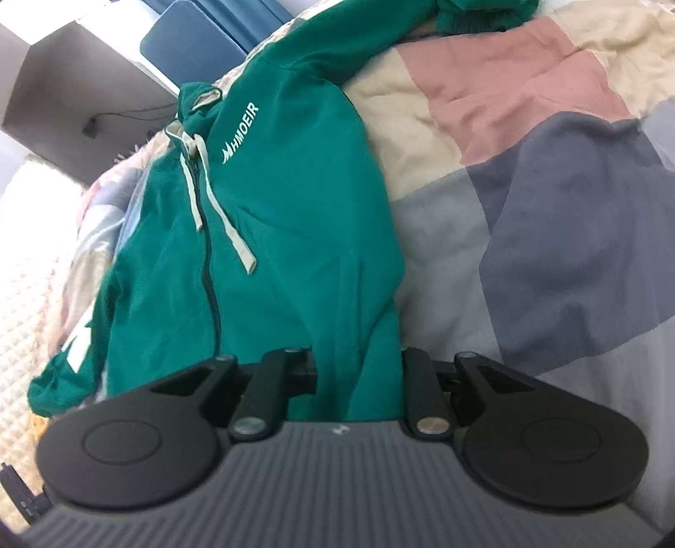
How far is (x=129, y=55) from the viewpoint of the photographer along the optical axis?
3.281 ft

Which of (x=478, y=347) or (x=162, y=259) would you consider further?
(x=162, y=259)

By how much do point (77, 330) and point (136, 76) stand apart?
4.200 ft

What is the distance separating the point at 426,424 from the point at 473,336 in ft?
0.381

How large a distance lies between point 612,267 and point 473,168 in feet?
0.379

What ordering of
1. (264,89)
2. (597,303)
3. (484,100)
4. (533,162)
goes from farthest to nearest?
1. (264,89)
2. (484,100)
3. (533,162)
4. (597,303)

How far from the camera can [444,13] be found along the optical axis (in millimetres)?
246

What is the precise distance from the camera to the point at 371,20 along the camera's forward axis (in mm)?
272

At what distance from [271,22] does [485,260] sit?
239.7 centimetres

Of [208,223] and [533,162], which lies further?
[208,223]

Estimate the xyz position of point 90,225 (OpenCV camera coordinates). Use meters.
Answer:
(-0.678, -0.102, 0.634)

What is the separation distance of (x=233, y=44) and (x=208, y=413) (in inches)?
60.93

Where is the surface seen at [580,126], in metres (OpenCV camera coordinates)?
(0.152, -0.088, 0.142)

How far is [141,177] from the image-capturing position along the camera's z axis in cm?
79.2

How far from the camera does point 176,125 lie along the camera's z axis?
0.600 meters

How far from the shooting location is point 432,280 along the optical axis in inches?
7.41

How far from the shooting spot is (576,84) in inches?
6.29

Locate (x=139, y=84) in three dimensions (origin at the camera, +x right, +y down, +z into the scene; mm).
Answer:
(-1013, -898, 1126)

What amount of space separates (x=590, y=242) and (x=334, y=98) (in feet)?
0.871

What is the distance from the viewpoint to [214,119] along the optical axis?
0.440m

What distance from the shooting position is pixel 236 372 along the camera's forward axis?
0.285ft

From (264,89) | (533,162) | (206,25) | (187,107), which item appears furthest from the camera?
(206,25)

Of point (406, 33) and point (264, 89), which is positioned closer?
point (406, 33)
